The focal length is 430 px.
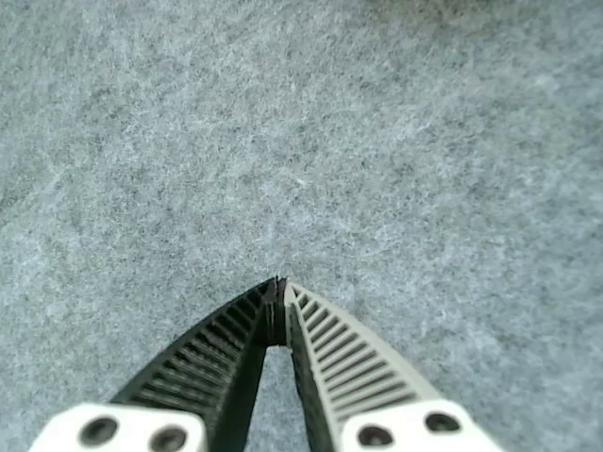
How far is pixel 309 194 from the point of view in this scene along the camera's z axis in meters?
0.135

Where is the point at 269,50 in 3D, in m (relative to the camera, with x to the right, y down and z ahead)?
(-0.011, -0.058, 0.142)

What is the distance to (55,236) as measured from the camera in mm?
173

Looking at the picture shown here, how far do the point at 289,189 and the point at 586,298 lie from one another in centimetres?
8.7

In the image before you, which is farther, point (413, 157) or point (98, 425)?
point (413, 157)

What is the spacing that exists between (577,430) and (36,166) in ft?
0.689

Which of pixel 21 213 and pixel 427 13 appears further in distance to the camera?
pixel 21 213

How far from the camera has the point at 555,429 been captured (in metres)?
0.109

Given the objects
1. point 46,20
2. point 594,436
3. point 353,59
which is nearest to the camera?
point 594,436

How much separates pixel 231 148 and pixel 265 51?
0.034 m

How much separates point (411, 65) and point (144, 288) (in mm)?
118

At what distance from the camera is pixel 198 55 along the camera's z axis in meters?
0.152

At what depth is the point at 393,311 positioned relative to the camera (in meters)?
0.125

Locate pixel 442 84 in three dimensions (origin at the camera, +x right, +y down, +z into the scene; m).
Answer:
(0.040, -0.041, 0.122)

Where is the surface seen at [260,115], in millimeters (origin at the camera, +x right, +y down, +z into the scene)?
(-14, -37, 142)

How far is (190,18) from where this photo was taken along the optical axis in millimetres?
154

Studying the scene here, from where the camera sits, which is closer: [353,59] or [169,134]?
[353,59]

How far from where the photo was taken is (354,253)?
0.130 metres

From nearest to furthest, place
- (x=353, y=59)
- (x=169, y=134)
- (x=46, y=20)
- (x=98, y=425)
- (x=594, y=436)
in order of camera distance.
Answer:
(x=98, y=425), (x=594, y=436), (x=353, y=59), (x=169, y=134), (x=46, y=20)

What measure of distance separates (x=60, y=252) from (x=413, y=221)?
139 millimetres

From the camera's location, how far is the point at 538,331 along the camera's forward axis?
0.367 ft

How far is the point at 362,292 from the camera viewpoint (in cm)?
12.8

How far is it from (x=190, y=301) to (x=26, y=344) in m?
0.083
